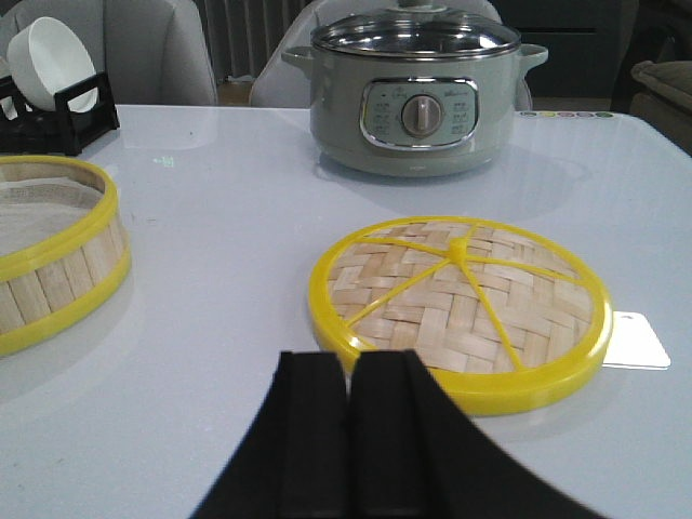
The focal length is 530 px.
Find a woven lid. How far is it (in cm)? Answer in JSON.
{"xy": [501, 310], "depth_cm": 35.1}
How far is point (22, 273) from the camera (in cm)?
35.1
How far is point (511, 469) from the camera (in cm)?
7.4
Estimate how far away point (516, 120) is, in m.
0.802
